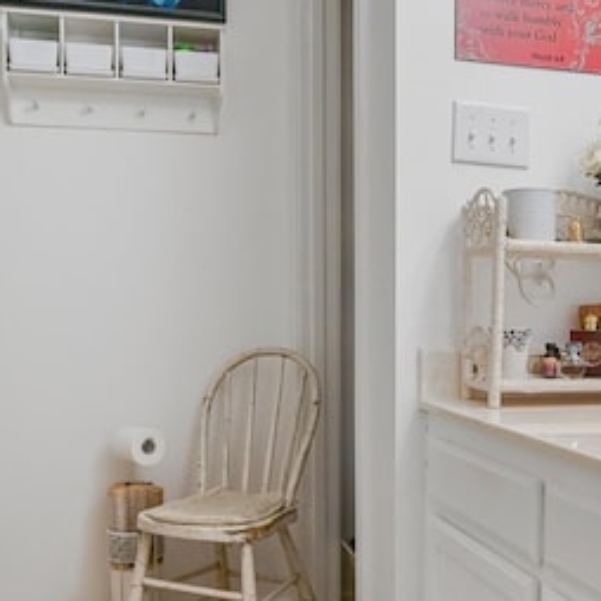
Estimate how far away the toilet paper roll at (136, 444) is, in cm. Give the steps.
Opposite edges: (113, 447), (165, 447)
Real size ~ 15.3 cm
Size in the image = 165 - 113 = 52 px
Focal length ~ 800 px
Distance = focal length * real size / size in the image = 800 * 15.3 / 52 = 235.4 cm
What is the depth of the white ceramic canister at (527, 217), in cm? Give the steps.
Opposite edges: (531, 187), (531, 241)
Real size ~ 10.4 cm
Size in the image = 241 - 187 = 54 px
Distance = focal length * real size / size in the image = 800 * 10.4 / 54 = 154.1 cm
